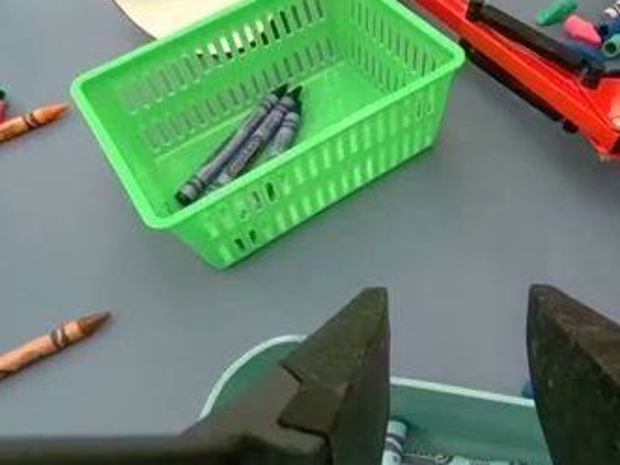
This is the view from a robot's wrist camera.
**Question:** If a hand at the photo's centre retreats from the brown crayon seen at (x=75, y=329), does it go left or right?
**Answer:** right

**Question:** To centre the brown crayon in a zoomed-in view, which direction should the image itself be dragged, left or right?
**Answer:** right

